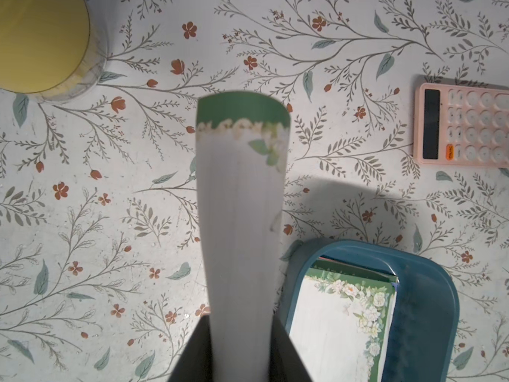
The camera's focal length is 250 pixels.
**Question:** Should the pink calculator be slid right or left to be centred horizontally, assuming the camera doesn't move? Return JSON.
**Answer:** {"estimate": "left"}

**Question:** If the gripper moves 9 centimetres forward, will its fingertips undershoot the pink calculator? Return JSON.
**Answer:** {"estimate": true}

